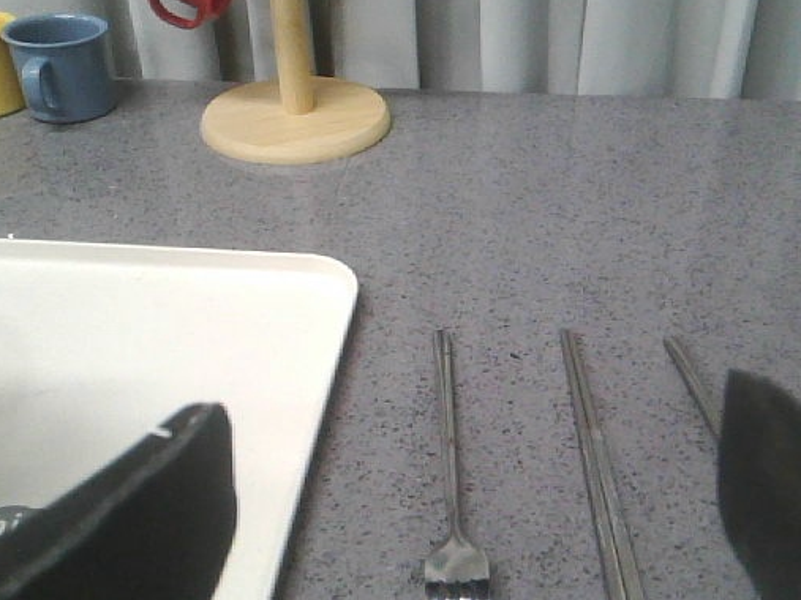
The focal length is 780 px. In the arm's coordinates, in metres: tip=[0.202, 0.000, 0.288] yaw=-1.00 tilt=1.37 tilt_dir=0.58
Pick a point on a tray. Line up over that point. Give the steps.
Tray: at (95, 338)
Spot straight below the gripper: below the image
Error right in the image ≈ -0.201 m
Error up in the image ≈ 0.230 m
Image right, in the arm's axes = (cos(yaw), sin(yaw)) = (cos(-1.00), sin(-1.00)) = (0.540, -0.841)
Image up, in the arm's axes = (-sin(yaw), cos(yaw)) = (0.841, 0.540)
Move = error right × image right + error up × image up = -0.201 × (0.540, -0.841) + 0.230 × (0.841, 0.540) = (0.085, 0.293) m
New position = tip + move = (0.202, 0.000) + (0.085, 0.293) = (0.287, 0.293) m
Distance to move = √(0.085² + 0.293²) = 0.305 m
Lined up before moving (within 0.02 m)? 0.305 ≥ 0.02, so no
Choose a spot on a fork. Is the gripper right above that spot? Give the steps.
Fork: at (457, 567)
Spot straight below the gripper: below the image
Error right in the image ≈ -0.013 m
Error up in the image ≈ 0.104 m
Image right, in the arm's axes = (cos(yaw), sin(yaw)) = (cos(-1.00), sin(-1.00)) = (0.540, -0.841)
Image up, in the arm's axes = (-sin(yaw), cos(yaw)) = (0.841, 0.540)
Move = error right × image right + error up × image up = -0.013 × (0.540, -0.841) + 0.104 × (0.841, 0.540) = (0.080, 0.067) m
New position = tip + move = (0.202, 0.000) + (0.080, 0.067) = (0.282, 0.067) m
Distance to move = √(0.080² + 0.067²) = 0.104 m
Lined up (within 0.02 m)? 0.104 ≥ 0.02, so no
